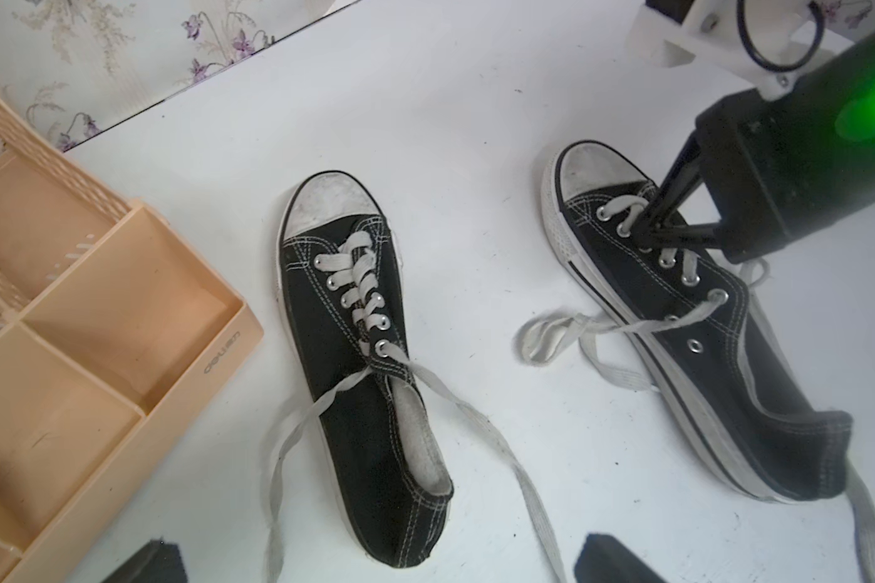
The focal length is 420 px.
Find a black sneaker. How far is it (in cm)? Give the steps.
Location: (338, 270)
Opposite edges: (313, 175), (409, 566)
Apparent size = √((409 - 313)² + (566 - 175)²) = 403 px
Actual size ≈ 24.3 cm
Depth = focal length × actual size / apparent size = 420 × 24.3 / 403 = 25.3 cm
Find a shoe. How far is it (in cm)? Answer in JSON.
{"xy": [773, 444], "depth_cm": 23.4}
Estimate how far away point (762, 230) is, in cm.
17.9
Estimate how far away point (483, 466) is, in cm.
26.1
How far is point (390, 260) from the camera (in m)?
0.29
